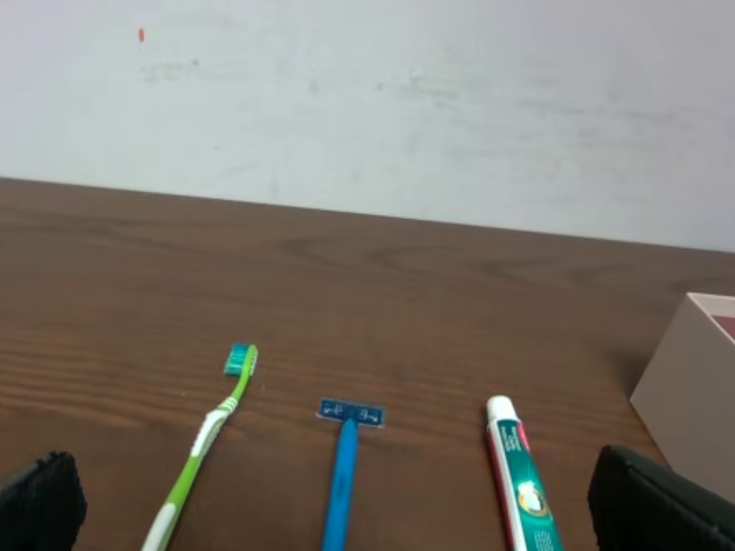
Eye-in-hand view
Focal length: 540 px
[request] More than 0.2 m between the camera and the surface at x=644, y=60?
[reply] yes
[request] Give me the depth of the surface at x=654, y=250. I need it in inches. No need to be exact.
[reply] That's 25 in.
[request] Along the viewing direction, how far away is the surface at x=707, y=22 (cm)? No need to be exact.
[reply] The depth is 54 cm.
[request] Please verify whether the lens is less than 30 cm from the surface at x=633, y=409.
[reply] no
